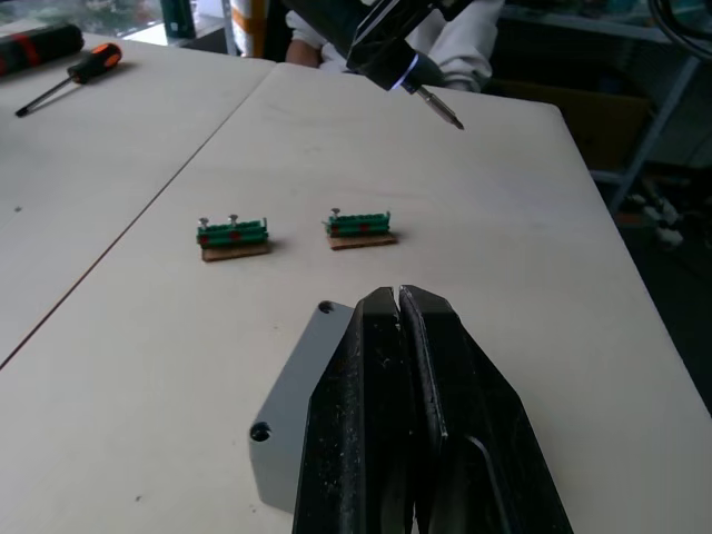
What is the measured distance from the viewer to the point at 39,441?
0.20 metres

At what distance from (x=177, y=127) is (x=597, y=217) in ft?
1.34

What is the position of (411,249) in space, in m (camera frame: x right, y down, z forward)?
(0.040, -0.013, 0.329)

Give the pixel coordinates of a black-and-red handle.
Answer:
(33, 47)

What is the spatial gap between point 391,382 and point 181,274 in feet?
0.84

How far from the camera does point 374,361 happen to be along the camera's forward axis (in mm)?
68

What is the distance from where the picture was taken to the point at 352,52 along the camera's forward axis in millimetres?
233

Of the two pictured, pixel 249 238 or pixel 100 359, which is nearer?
pixel 100 359

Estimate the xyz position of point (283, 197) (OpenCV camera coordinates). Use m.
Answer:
(-0.061, -0.058, 0.364)

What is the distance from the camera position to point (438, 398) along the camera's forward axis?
0.201 feet

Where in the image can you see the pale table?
(533, 234)

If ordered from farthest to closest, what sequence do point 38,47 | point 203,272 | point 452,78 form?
point 452,78, point 38,47, point 203,272

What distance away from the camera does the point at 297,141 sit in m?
0.44

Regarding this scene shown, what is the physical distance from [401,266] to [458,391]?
0.25 meters

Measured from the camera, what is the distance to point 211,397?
0.23 metres

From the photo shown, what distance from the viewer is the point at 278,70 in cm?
58.8

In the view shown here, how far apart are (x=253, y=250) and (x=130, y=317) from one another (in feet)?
0.29

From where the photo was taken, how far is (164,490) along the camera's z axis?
191 mm

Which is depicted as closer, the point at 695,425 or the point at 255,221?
the point at 695,425

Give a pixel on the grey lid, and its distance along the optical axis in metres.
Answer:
[293, 393], 0.172 metres
